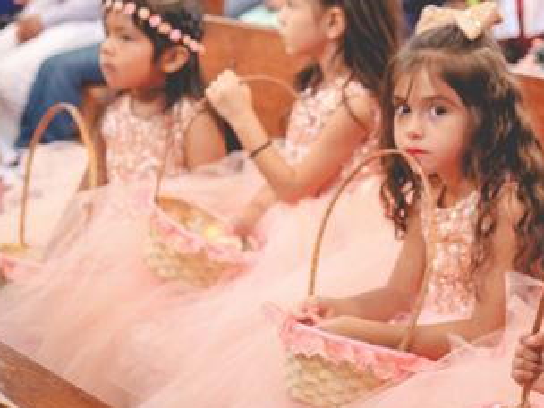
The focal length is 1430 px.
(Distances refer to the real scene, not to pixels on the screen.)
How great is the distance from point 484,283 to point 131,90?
1509 mm

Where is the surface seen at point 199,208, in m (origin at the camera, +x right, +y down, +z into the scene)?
(-0.18, 0.01, 3.61)

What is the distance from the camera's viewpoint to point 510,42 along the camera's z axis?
6.87 m

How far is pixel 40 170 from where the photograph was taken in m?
4.67

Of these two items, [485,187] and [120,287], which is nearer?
[485,187]

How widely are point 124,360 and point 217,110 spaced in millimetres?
661

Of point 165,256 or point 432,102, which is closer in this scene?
point 432,102

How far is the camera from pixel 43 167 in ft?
15.3

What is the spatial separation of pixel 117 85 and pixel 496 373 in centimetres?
166

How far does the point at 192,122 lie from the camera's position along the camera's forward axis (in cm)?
382

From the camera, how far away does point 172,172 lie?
3933 mm

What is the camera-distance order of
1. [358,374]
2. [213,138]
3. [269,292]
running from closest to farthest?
[358,374] → [269,292] → [213,138]

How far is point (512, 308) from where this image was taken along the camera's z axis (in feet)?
9.09

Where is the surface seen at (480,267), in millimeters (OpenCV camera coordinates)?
(414, 127, 2829)

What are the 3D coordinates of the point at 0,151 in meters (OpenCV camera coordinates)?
(-1.19, -0.24, 6.41)

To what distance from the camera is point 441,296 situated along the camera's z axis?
116 inches

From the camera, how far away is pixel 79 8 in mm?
6408

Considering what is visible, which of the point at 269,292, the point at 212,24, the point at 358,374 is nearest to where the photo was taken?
the point at 358,374

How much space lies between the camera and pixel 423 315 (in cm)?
295

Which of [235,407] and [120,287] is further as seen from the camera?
[120,287]

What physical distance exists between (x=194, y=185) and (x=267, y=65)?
42.3 inches

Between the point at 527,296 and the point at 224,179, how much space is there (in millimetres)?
1286

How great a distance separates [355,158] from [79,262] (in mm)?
749
